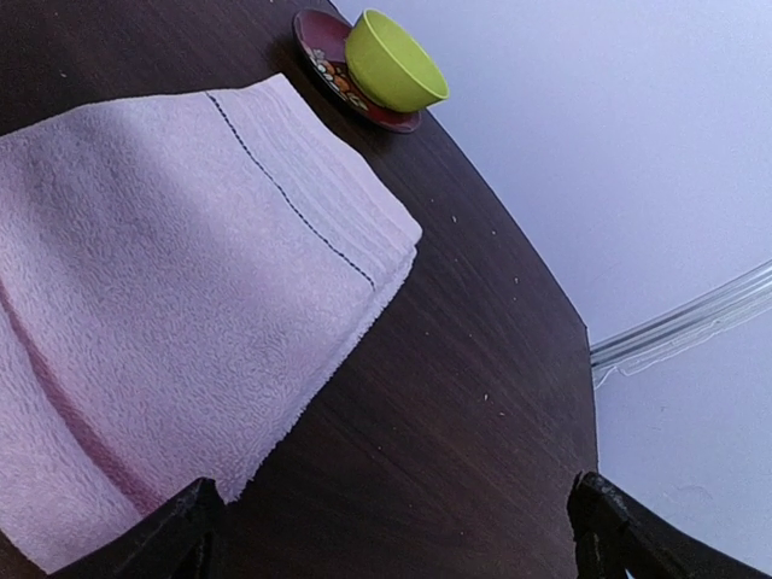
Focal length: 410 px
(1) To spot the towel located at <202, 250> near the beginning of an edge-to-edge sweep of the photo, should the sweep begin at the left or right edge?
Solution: left
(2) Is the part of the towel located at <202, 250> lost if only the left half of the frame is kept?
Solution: no
